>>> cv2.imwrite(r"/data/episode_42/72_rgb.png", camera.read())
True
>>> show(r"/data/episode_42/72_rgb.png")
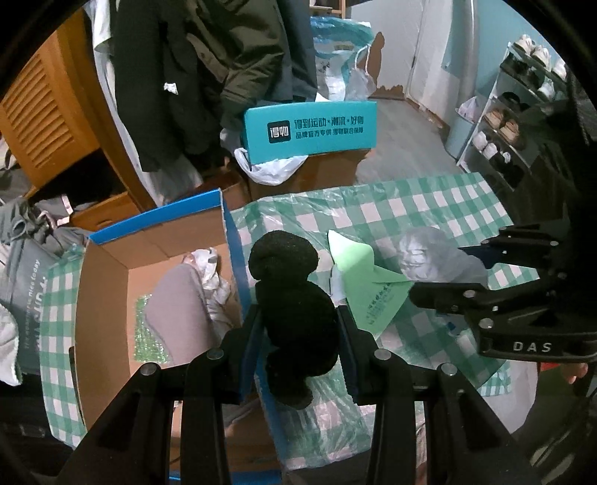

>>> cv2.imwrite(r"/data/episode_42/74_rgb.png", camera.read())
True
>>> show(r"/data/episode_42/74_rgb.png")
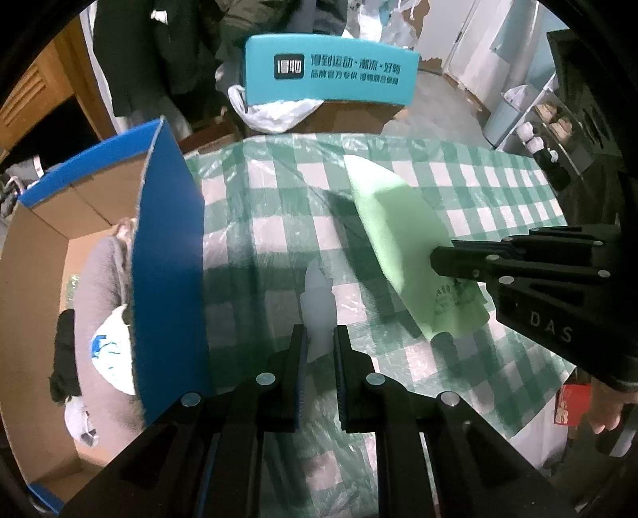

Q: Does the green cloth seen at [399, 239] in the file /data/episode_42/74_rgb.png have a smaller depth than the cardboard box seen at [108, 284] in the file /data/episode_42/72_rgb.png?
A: Yes.
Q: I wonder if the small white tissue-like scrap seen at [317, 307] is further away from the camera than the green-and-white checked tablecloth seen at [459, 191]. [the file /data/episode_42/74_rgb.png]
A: No.
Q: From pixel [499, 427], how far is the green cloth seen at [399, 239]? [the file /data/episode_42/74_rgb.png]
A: 9.9 inches.
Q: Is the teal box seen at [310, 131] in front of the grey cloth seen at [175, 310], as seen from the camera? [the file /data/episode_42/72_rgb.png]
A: No.
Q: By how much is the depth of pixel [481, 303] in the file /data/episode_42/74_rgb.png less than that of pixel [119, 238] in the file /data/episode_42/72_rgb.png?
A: 4.3 inches.
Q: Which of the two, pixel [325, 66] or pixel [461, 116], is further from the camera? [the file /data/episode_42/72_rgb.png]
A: Pixel [461, 116].
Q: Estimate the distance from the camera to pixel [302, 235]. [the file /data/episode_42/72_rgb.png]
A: 13.7 inches.
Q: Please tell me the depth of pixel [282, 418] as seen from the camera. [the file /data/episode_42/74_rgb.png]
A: 2.6 inches.
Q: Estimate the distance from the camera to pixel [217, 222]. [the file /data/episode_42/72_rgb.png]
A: 11.6 inches.
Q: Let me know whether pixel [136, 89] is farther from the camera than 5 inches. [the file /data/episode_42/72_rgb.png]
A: Yes.
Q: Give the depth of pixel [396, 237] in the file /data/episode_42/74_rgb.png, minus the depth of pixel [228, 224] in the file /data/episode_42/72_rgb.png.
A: -3.4 inches.
